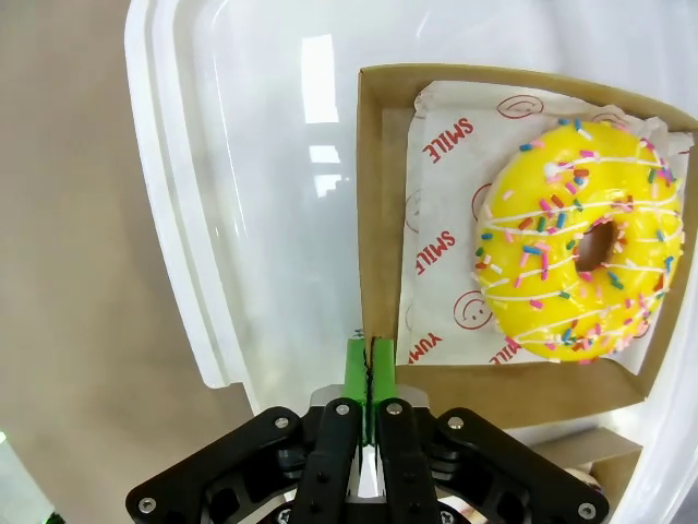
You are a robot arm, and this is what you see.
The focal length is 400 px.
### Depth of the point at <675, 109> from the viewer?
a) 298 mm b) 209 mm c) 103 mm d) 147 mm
c)

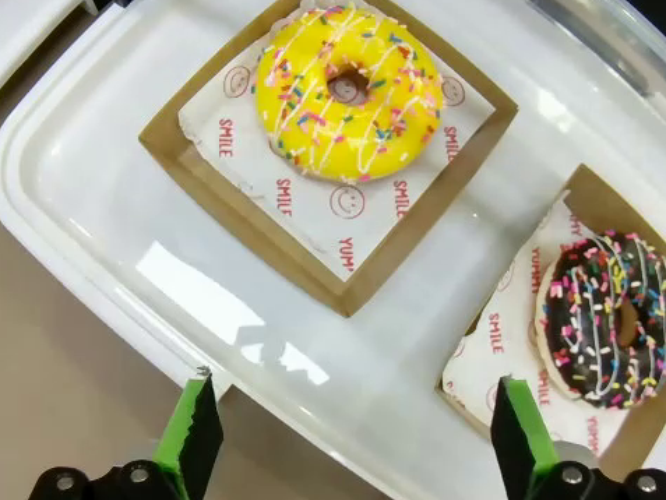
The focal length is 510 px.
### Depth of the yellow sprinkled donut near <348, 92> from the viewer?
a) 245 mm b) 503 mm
a)

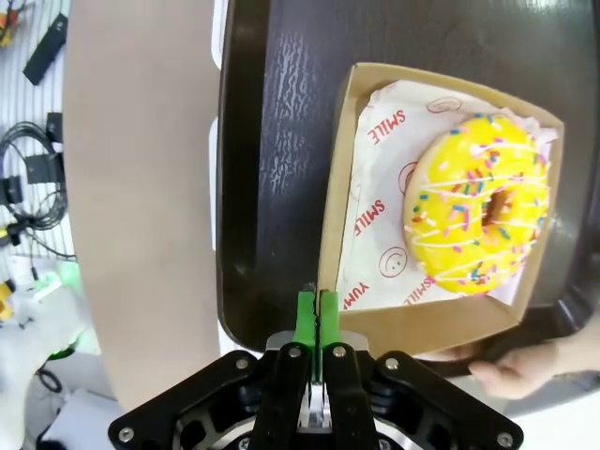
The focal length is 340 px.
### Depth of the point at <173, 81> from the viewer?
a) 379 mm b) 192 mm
a)

